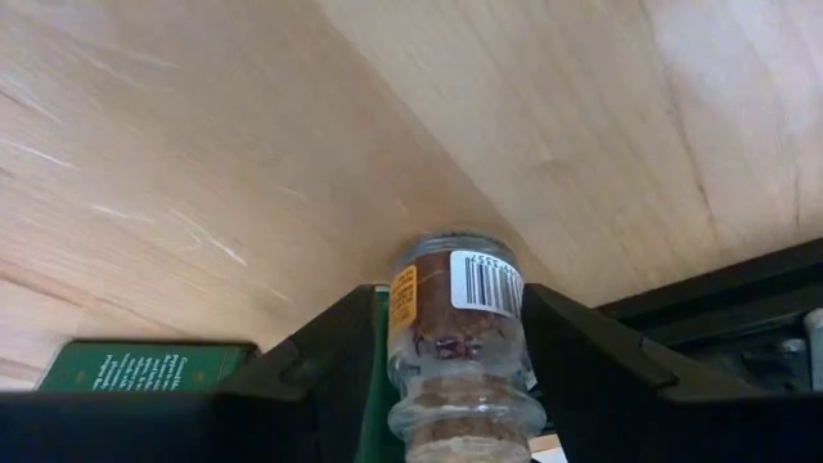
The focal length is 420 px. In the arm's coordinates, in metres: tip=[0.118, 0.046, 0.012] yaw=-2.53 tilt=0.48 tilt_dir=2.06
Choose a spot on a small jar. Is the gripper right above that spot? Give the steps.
Small jar: pixel (467, 417)
Spot straight below the gripper: (450, 302)
Gap right in the picture ≈ 0.004 m
Gap up in the picture ≈ 0.001 m
Picture right, in the arm's axes = (cos(yaw), sin(yaw)) = (cos(-2.53), sin(-2.53)) = (-0.819, -0.574)
Picture up, in the arm's axes = (-sin(yaw), cos(yaw)) = (0.574, -0.819)
Move = gap right × picture right + gap up × picture up = 0.004 × (-0.819, -0.574) + 0.001 × (0.574, -0.819) = (-0.003, -0.003) m
Goal = tip + move = (0.118, 0.046) + (-0.003, -0.003) = (0.115, 0.043) m
Length of the move = √((-0.003)² + (-0.003)²) = 0.004 m
Lined up (within 0.02 m)? 0.004 < 0.02, so yes
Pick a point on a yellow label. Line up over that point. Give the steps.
Yellow label: pixel (404, 284)
Spot straight below the gripper: (450, 302)
Gap right in the picture ≈ -0.012 m
Gap up in the picture ≈ -0.001 m
Picture right, in the arm's axes = (cos(yaw), sin(yaw)) = (cos(-2.53), sin(-2.53)) = (-0.819, -0.574)
Picture up, in the arm's axes = (-sin(yaw), cos(yaw)) = (0.574, -0.819)
Move = gap right × picture right + gap up × picture up = -0.012 × (-0.819, -0.574) + (-0.001) × (0.574, -0.819) = (0.009, 0.008) m
Goal = tip + move = (0.118, 0.046) + (0.009, 0.008) = (0.127, 0.054) m
Length of the move = √(0.009² + 0.008²) = 0.012 m
Lined up already (within 0.02 m)? 0.012 < 0.02, so yes
